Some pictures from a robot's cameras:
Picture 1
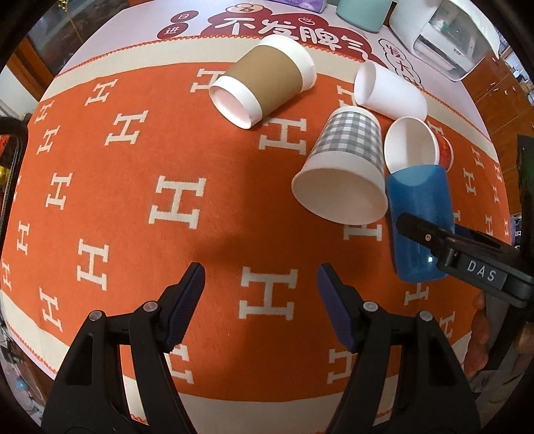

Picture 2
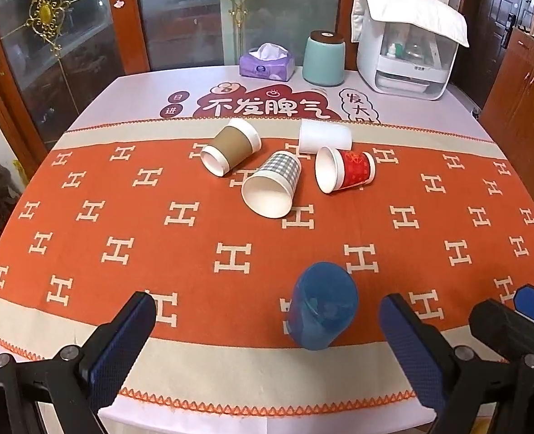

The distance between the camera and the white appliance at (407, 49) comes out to 57.9 cm.
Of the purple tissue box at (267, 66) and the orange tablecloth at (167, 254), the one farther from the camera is the purple tissue box.
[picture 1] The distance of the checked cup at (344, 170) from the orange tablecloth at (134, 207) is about 17.9 cm.
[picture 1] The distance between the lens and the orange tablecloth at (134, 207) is 16.6 cm.
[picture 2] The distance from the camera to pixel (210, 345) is 30.0 cm.
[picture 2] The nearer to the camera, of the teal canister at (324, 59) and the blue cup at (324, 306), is the blue cup.
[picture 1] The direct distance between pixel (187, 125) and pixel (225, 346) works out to 21.3 cm.
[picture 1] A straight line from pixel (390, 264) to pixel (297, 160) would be 14.5 cm long.
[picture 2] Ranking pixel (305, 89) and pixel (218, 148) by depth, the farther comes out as pixel (305, 89).
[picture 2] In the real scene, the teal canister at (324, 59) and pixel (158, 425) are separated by 80.5 cm, point to point.
